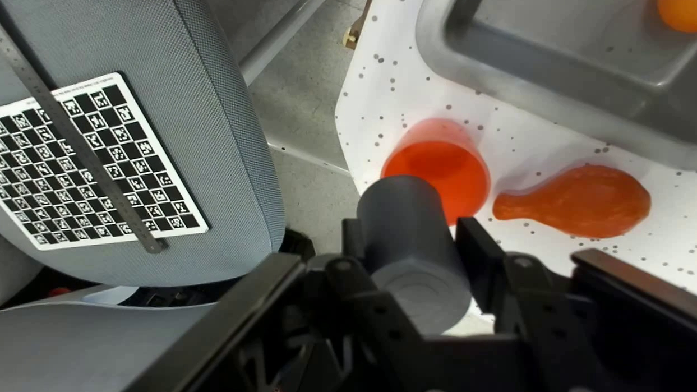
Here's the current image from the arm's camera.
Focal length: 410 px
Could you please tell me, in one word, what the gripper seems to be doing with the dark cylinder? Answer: Holding
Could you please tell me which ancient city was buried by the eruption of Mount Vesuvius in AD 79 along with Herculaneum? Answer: Pompeii was buried along with Herculaneum.
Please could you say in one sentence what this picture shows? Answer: It shows a close view from a gripper above a speckled white surface holding a few objects, next to a grey chair with a patterned board on it.
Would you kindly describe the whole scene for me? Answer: A black gripper is in the foreground, with a dark grey cylinder between its fingers. Beyond it is a white speckled surface with an orange cup, an orange drumstick-shaped object and a grey metal tray. To the left, a board with a black-and-white marker pattern and a metal ruler lie on a grey padded chair.
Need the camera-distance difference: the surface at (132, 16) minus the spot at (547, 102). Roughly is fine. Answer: The surface at (132, 16) sits 133 mm further back.
